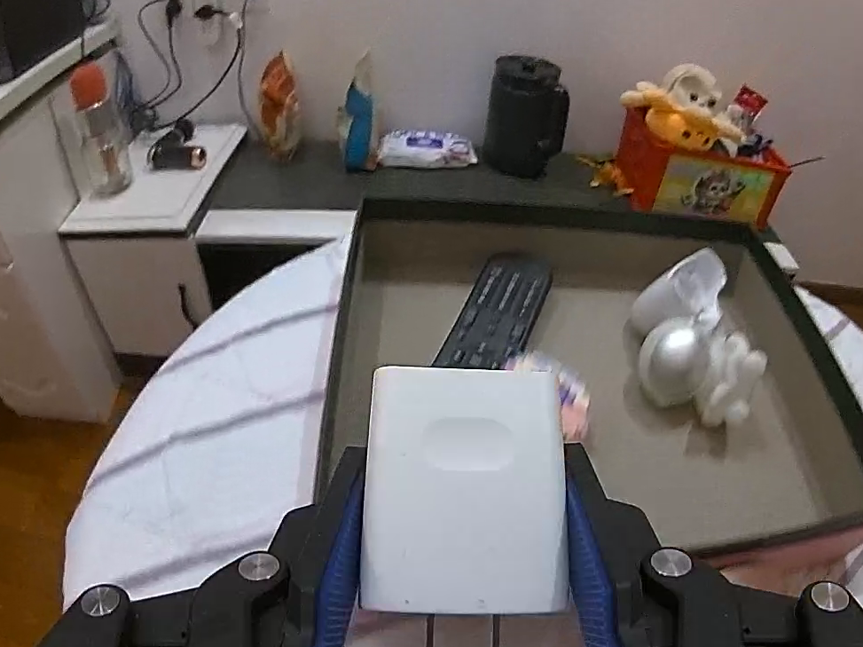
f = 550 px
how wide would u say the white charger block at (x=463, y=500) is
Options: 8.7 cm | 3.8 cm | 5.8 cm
3.8 cm
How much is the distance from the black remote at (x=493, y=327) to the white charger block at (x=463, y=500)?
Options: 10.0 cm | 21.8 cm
21.8 cm
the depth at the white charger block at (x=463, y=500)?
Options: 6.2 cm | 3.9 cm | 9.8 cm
9.8 cm
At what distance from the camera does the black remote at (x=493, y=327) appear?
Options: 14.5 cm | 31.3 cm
31.3 cm
